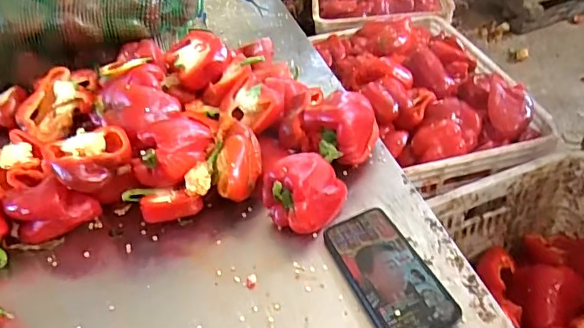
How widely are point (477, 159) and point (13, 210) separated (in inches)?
26.62

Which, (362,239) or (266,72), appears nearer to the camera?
(362,239)

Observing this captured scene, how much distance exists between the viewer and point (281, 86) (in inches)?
28.66

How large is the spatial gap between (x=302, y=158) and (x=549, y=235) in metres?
0.551

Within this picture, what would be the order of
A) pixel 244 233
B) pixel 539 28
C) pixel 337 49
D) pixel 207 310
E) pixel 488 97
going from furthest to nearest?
1. pixel 539 28
2. pixel 337 49
3. pixel 488 97
4. pixel 244 233
5. pixel 207 310

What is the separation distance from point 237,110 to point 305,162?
0.181m

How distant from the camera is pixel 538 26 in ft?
5.229

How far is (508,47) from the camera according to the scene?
152.8cm

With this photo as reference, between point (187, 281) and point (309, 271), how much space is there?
136 millimetres

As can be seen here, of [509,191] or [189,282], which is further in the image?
[509,191]

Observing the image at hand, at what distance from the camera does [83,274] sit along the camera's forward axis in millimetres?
558

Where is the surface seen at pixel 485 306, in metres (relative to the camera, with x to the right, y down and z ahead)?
(0.191, 0.140, 0.473)

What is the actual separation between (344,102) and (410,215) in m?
0.182

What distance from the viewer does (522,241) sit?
2.762 ft

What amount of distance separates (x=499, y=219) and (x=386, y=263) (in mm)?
376

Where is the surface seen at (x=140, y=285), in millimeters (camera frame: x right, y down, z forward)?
(-168, 135, 535)

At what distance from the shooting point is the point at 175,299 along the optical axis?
0.515 m

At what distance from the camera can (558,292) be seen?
727 mm

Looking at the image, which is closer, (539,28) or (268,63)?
(268,63)

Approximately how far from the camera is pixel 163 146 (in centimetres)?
56.6

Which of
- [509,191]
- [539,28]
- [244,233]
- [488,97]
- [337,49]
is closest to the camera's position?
[244,233]

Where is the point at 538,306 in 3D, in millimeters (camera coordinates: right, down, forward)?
(380, 219, 739)

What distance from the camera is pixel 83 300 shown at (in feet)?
1.727
